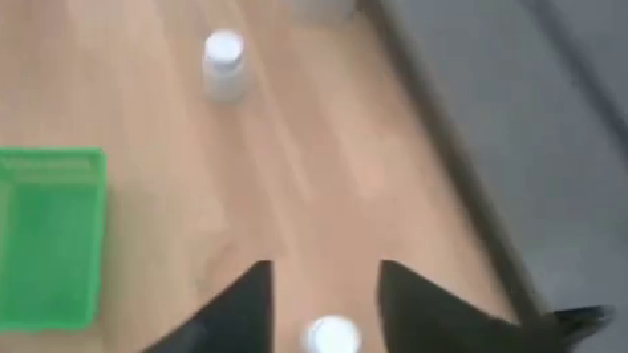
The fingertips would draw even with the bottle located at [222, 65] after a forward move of 34 cm.
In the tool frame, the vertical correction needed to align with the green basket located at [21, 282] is 14 cm down.
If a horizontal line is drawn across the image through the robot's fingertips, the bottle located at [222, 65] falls above it.
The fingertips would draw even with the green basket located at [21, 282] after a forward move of 24 cm.
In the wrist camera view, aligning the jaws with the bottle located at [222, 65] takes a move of 6 cm left and 4 cm up.
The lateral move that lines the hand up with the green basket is 24 cm left.
